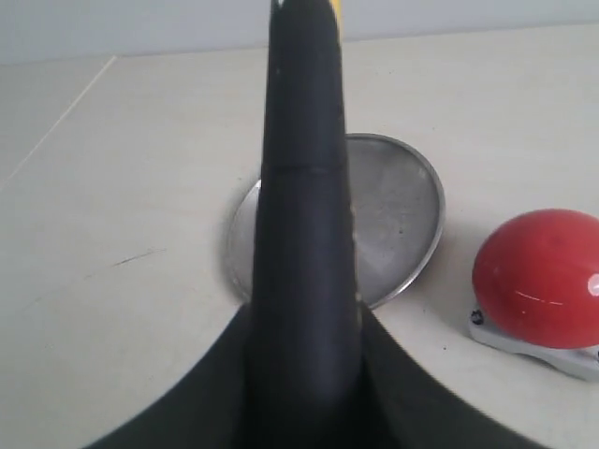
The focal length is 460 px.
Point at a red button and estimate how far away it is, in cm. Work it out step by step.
Pixel: (535, 273)
Edges: (535, 211), (535, 343)
Apparent size = 343 − 211 = 132 px
True size ≈ 7.7 cm
Depth = focal length × true size / apparent size = 460 × 7.7 / 132 = 26.8 cm
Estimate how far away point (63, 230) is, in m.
0.591
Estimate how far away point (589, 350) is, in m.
0.261
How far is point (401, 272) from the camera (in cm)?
35.6
